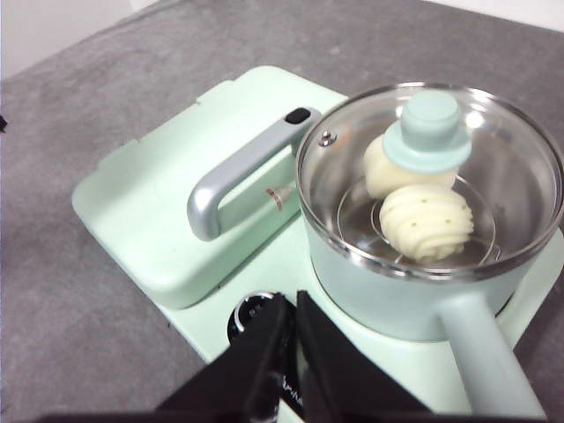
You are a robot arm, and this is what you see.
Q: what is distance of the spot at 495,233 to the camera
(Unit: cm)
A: Roughly 26.8 cm.
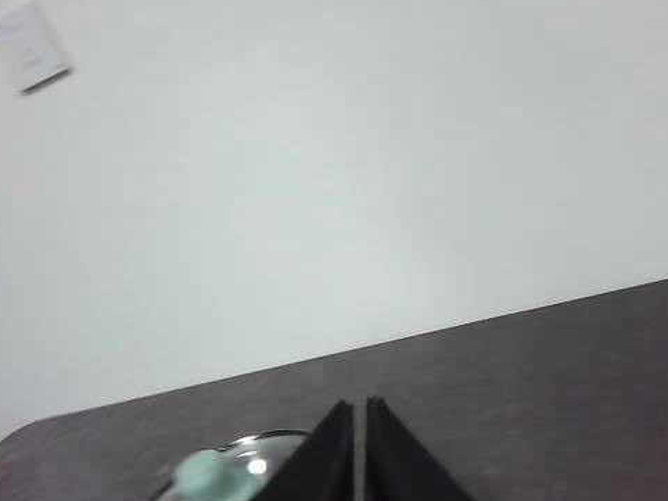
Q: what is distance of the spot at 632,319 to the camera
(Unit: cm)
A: Roughly 65.5 cm.
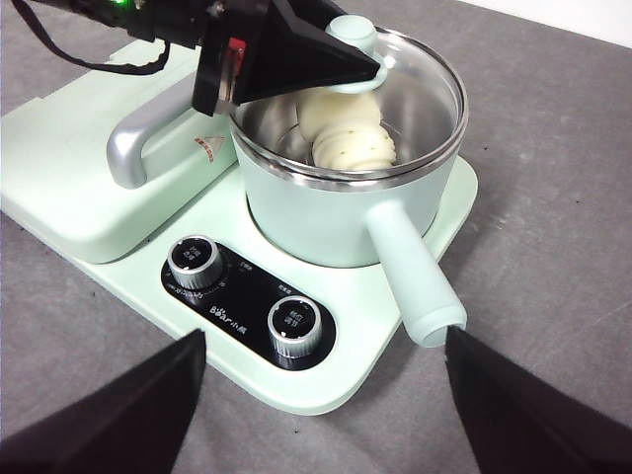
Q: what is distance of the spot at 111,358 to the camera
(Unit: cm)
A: Roughly 32.9 cm.
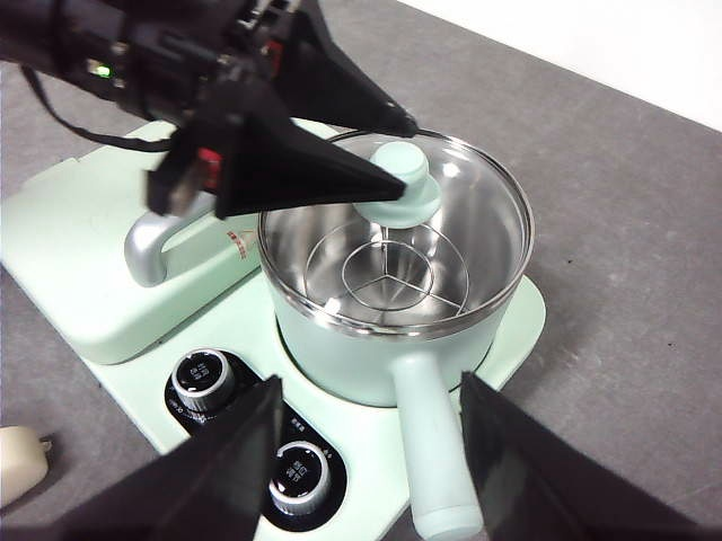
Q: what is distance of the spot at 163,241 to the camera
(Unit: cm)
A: Roughly 31.0 cm.
